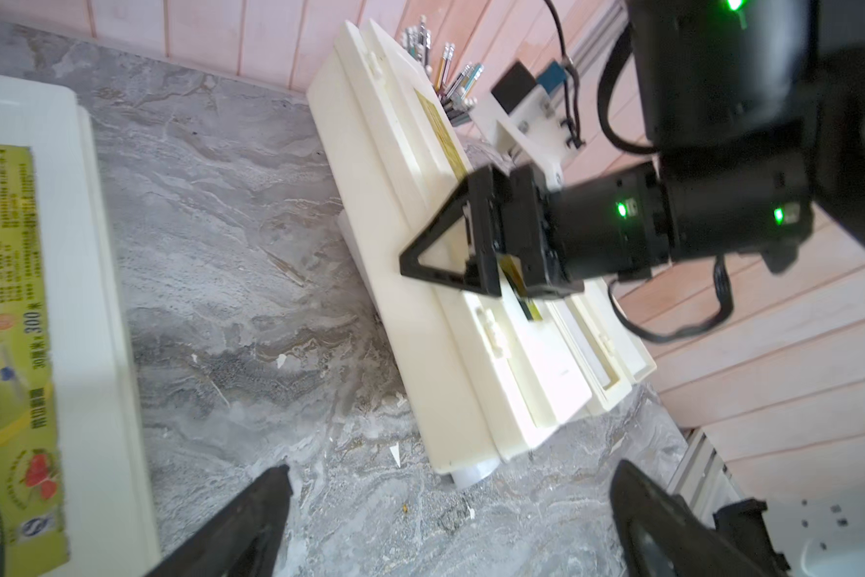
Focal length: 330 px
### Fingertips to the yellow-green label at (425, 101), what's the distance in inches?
10.8

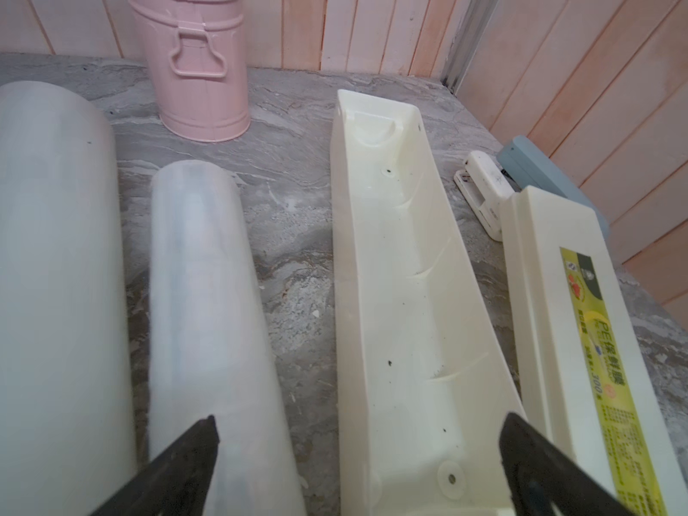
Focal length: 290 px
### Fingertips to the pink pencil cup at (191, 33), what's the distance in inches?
11.3

